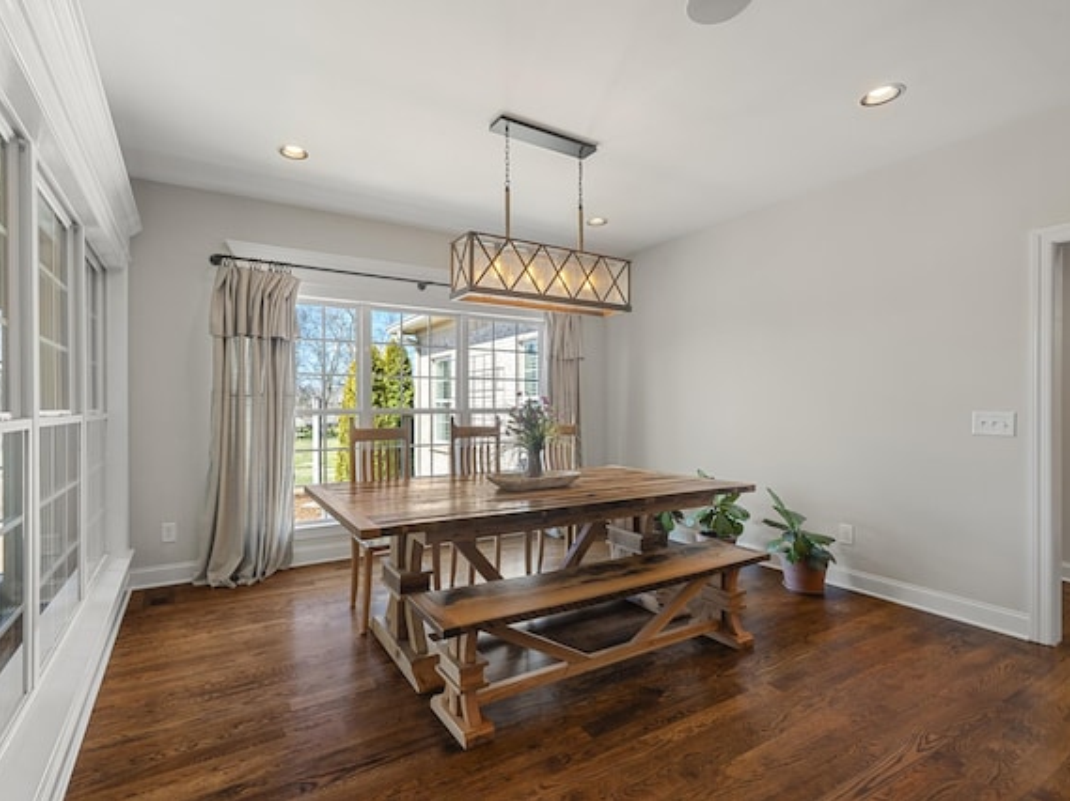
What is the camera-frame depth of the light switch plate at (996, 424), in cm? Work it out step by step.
Opposite edges: (971, 423), (1016, 424)
Actual span across the line of sight ≈ 23.3 cm
Apparent span = √((1016 - 971)² + (424 - 423)²) = 45 px
Focal length ≈ 540 px
Depth = focal length × actual span / apparent span = 540 × 23.3 / 45 = 279.6 cm
